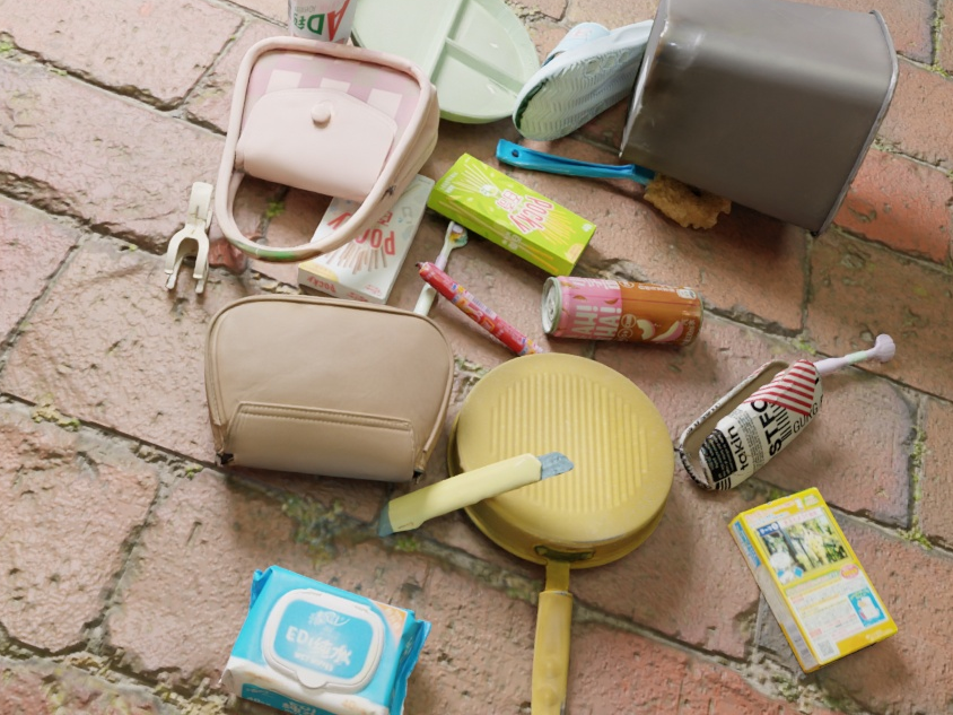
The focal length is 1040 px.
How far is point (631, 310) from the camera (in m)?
0.96
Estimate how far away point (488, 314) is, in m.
0.95
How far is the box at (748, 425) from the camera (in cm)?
96.3
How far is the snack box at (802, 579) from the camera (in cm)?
90.0
